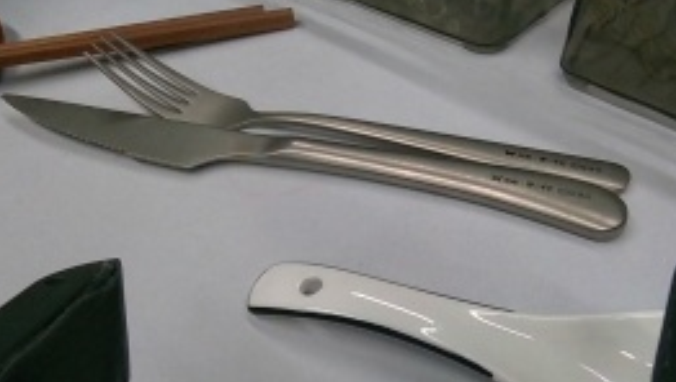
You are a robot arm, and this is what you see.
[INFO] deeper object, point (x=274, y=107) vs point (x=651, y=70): Point (x=274, y=107)
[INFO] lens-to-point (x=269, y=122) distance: 20 cm
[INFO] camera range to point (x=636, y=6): 18 cm
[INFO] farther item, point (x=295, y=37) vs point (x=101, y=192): Point (x=295, y=37)
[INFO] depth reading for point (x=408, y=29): 24 cm
